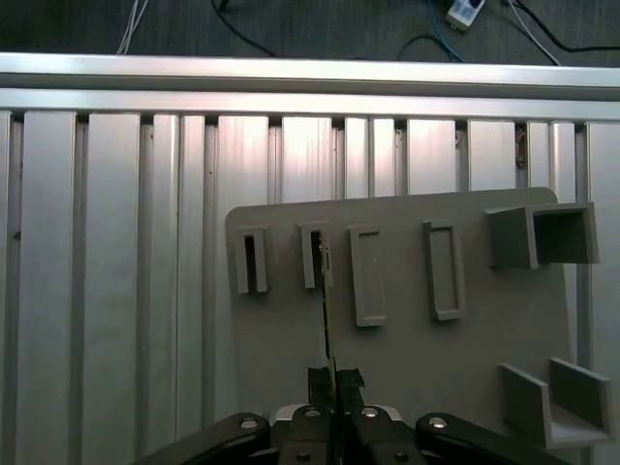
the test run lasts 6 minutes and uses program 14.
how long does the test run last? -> 6 minutes
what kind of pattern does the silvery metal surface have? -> long parallel ridges and grooves
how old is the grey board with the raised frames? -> i can't tell its age from a photo.
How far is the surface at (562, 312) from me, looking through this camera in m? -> 0.237
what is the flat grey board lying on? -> it's lying on a ribbed, silvery metal surface.
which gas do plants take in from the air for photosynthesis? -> carbon dioxide
